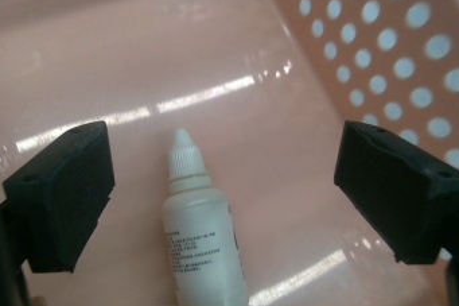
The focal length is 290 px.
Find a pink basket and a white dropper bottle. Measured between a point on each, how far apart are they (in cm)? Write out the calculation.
Pink basket: at (396, 55), depth ≈ 12.9 cm
White dropper bottle: at (202, 231), depth ≈ 11.9 cm
Difference in the image plane ≈ 11.4 cm
Depth difference = 12.9 − 11.9 = 1.0 cm
Total distance = √(difference in the image plane² + depth difference²) = √(11.4² + 1.0²) = 11.4 cm
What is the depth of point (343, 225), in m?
0.16
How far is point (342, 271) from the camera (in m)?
0.16
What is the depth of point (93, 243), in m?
0.14
